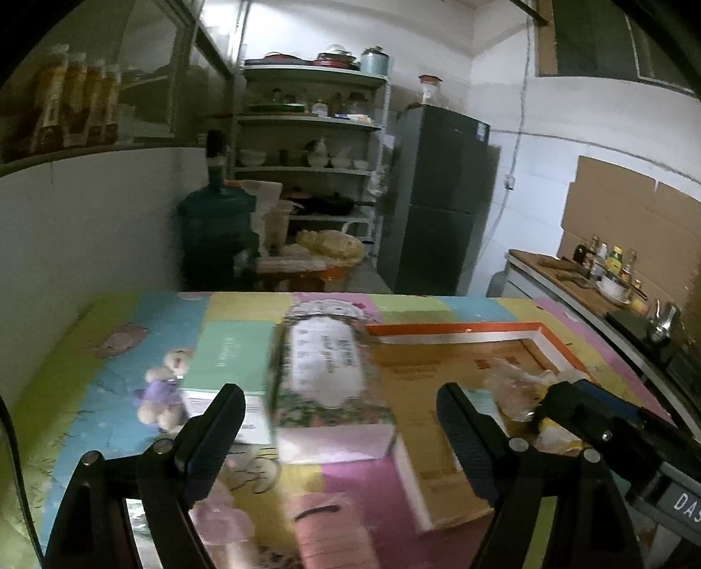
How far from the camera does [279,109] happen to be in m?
1.567

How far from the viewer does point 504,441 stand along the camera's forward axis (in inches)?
2.70

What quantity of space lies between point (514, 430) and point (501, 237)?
79.06 inches

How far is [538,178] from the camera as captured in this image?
1.486 metres

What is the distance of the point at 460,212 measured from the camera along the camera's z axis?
195.5 cm

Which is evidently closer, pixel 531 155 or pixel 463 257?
pixel 531 155

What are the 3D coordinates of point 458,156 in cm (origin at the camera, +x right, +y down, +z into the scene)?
(73.8, -88.9, 172.2)

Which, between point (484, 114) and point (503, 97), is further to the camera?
point (484, 114)

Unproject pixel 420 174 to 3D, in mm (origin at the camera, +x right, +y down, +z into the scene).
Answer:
(460, -733, 1750)

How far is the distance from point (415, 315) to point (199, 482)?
0.391 meters

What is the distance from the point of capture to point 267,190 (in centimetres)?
120.7

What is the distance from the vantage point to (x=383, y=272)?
7.464 ft

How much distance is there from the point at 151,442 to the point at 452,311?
1.466 ft

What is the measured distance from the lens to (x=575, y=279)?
0.932 metres

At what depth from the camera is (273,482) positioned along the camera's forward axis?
0.553ft

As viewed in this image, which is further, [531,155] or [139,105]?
[531,155]

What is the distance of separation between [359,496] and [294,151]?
6.526ft

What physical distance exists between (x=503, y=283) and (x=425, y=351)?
1.198m

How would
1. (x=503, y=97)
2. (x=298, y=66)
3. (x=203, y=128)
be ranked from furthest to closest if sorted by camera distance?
(x=503, y=97)
(x=298, y=66)
(x=203, y=128)

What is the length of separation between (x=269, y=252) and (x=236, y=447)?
127.0cm

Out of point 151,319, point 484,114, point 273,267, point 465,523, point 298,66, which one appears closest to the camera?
point 465,523

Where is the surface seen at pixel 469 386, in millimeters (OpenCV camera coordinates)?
(133, 111, 282)

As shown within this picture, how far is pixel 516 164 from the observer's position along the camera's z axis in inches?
65.79
